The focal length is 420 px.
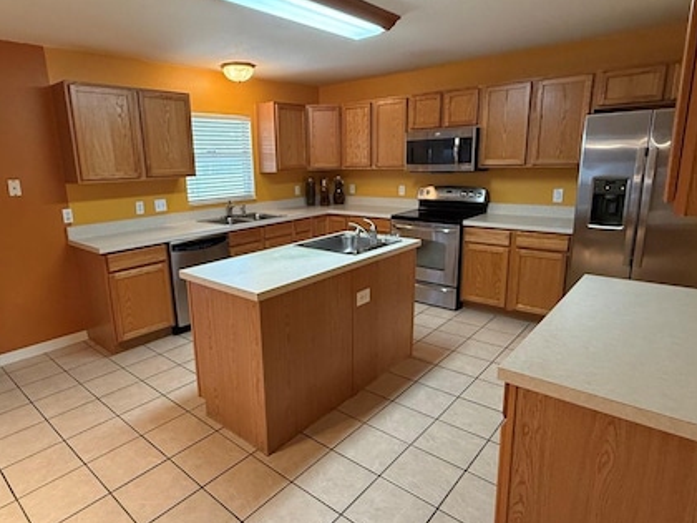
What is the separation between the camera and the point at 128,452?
2.22 metres

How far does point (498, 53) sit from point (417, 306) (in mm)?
2623

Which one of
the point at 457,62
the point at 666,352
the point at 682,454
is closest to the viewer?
the point at 682,454

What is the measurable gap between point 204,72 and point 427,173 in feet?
8.69

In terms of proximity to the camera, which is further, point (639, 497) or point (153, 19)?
point (153, 19)

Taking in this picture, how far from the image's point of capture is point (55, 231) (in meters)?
3.35

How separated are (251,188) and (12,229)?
96.7 inches

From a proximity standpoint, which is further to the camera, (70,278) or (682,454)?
(70,278)

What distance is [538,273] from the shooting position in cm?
381

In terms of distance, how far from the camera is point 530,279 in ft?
12.6

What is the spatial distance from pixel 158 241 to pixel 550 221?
359 centimetres

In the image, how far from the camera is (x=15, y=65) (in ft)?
9.76

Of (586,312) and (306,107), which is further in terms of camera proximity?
(306,107)

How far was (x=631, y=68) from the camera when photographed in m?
3.38

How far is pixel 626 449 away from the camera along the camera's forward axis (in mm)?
1165

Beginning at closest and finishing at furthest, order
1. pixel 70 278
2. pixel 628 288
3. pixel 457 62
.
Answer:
pixel 628 288 → pixel 70 278 → pixel 457 62

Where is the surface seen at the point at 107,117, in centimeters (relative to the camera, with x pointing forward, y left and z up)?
(328, 202, 120)

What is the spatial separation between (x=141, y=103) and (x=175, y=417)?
2.65 metres

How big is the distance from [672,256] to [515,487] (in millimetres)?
2743

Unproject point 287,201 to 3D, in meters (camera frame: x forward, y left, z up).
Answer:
(5.42, 0.83, 0.80)

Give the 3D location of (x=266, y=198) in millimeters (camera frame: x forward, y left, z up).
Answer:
(5143, 1061, 799)

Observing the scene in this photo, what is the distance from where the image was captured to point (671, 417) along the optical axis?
3.51ft

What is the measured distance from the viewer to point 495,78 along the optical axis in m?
4.24
